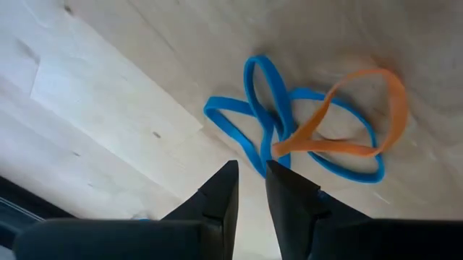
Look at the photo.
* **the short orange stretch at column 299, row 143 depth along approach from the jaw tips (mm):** 11
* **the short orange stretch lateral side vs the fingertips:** right
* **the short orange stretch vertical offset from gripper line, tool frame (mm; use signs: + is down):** -10
